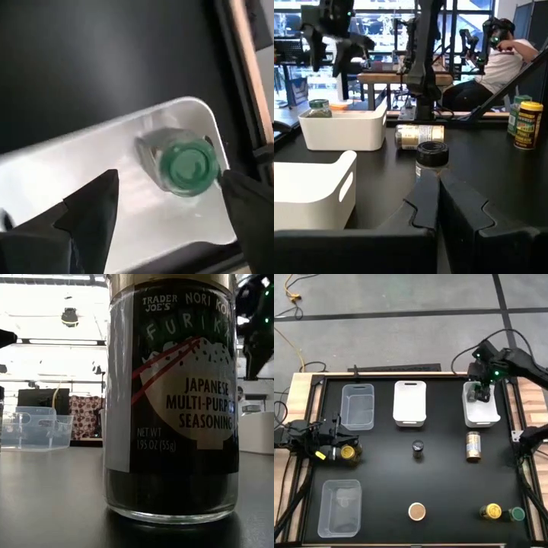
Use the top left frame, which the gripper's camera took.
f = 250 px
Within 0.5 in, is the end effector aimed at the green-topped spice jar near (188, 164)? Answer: No
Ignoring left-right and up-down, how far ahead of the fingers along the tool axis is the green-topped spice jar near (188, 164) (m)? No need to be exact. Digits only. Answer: 0.06
